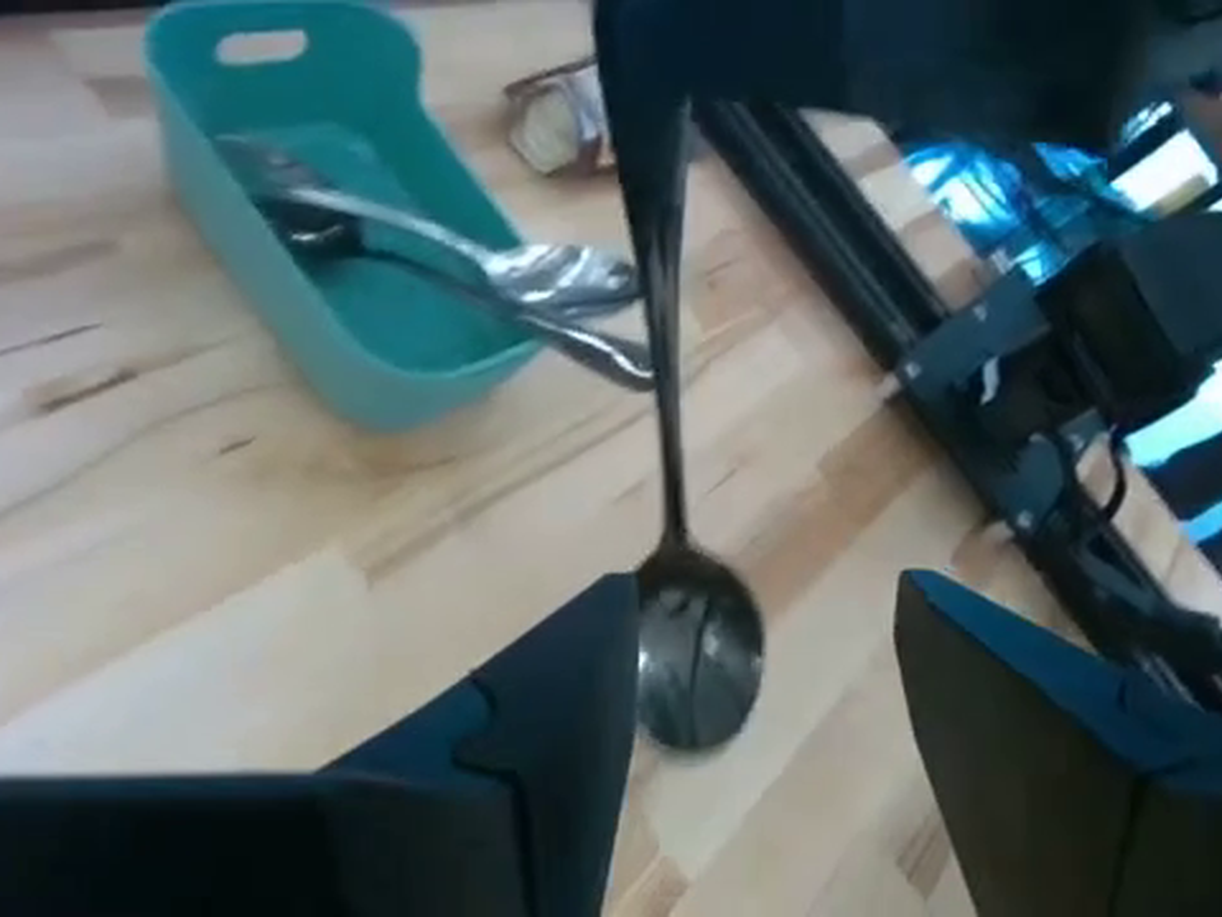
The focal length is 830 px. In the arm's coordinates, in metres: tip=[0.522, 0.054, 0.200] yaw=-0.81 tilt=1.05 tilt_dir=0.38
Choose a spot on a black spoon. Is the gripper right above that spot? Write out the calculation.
Black spoon: pixel (681, 571)
Spot straight below the gripper: (384, 838)
Offset right in the picture ≈ 0.028 m
Offset up in the picture ≈ 0.044 m
Picture right, in the arm's axes = (cos(yaw), sin(yaw)) = (cos(-0.81), sin(-0.81)) = (0.689, -0.724)
Picture up, in the arm's axes = (-sin(yaw), cos(yaw)) = (0.724, 0.689)
Move = offset right * picture right + offset up * picture up = 0.028 * (0.689, -0.724) + 0.044 * (0.724, 0.689) = (0.051, 0.010) m
New position = tip + move = (0.522, 0.054) + (0.051, 0.010) = (0.573, 0.064) m
Distance to move = sqrt(0.051^2 + 0.010^2) = 0.052 m
Lined up (within 0.02 m)? 0.052 >= 0.02, so no
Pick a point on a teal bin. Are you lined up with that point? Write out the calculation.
Teal bin: pixel (324, 67)
Spot straight below the gripper: (384, 838)
Offset right in the picture ≈ -0.093 m
Offset up in the picture ≈ 0.264 m
Picture right, in the arm's axes = (cos(yaw), sin(yaw)) = (cos(-0.81), sin(-0.81)) = (0.689, -0.724)
Picture up, in the arm's axes = (-sin(yaw), cos(yaw)) = (0.724, 0.689)
Move = offset right * picture right + offset up * picture up = -0.093 * (0.689, -0.724) + 0.264 * (0.724, 0.689) = (0.127, 0.249) m
New position = tip + move = (0.522, 0.054) + (0.127, 0.249) = (0.649, 0.303) m
Distance to move = sqrt(0.127^2 + 0.249^2) = 0.280 m
Lined up (within 0.02 m)? 0.280 >= 0.02, so no
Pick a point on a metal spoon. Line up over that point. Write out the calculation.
Metal spoon: pixel (543, 276)
Spot straight below the gripper: (384, 838)
Offset right in the picture ≈ 0.001 m
Offset up in the picture ≈ 0.178 m
Picture right, in the arm's axes = (cos(yaw), sin(yaw)) = (cos(-0.81), sin(-0.81)) = (0.689, -0.724)
Picture up, in the arm's axes = (-sin(yaw), cos(yaw)) = (0.724, 0.689)
Move = offset right * picture right + offset up * picture up = 0.001 * (0.689, -0.724) + 0.178 * (0.724, 0.689) = (0.130, 0.122) m
New position = tip + move = (0.522, 0.054) + (0.130, 0.122) = (0.652, 0.176) m
Distance to move = sqrt(0.130^2 + 0.122^2) = 0.178 m
Lined up to begin with (within 0.02 m)? 0.178 >= 0.02, so no
